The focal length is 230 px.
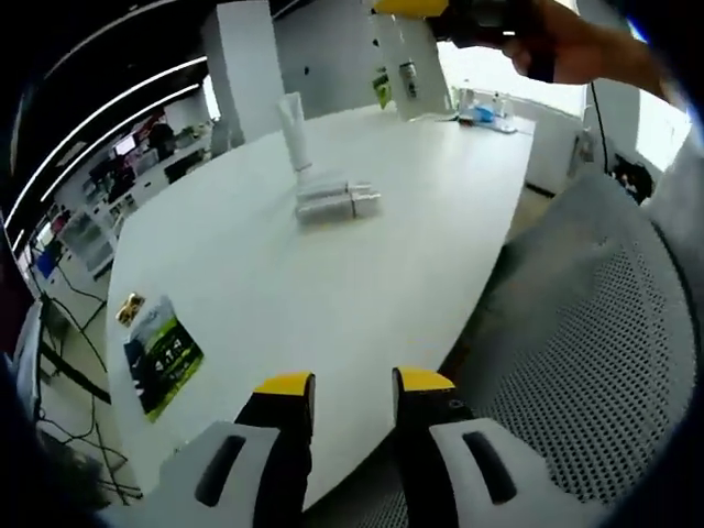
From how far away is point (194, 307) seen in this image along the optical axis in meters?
0.238

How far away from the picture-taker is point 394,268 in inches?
9.78

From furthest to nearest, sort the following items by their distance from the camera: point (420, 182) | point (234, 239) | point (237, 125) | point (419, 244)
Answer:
point (237, 125) > point (420, 182) > point (234, 239) > point (419, 244)

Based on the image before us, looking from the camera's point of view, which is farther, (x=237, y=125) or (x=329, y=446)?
(x=237, y=125)

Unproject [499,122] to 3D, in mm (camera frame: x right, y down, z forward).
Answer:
(697, -686, 819)

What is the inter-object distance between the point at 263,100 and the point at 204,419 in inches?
121.50

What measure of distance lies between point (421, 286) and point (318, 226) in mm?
170

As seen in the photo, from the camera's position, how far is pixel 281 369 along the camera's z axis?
7.05 inches

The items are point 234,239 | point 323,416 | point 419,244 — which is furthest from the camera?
point 234,239

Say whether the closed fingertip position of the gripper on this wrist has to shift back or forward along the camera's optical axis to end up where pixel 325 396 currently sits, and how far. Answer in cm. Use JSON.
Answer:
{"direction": "forward", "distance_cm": 3.5}

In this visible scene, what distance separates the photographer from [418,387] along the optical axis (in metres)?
0.081

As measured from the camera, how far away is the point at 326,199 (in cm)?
31.9

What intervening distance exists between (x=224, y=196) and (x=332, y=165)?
0.874 feet

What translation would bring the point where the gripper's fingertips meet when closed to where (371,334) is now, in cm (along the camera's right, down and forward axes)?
(1.6, 1.1, 7.1)

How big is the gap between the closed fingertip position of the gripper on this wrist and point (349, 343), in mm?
70

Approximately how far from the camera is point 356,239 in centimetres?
29.2

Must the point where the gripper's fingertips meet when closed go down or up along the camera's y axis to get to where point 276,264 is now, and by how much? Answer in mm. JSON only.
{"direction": "up", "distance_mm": 50}

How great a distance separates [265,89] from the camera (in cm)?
209.3

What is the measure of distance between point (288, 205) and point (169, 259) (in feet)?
0.811

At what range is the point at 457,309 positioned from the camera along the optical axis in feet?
0.660

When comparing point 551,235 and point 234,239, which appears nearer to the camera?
point 551,235

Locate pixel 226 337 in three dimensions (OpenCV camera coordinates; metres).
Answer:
(-0.134, 0.075, 0.206)

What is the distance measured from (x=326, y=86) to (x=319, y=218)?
3146 mm

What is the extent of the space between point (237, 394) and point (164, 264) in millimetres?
309

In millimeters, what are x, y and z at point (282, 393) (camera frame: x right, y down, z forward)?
(-31, 54, 84)

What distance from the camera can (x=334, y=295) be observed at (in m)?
0.232

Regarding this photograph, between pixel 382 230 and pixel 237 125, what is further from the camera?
pixel 237 125
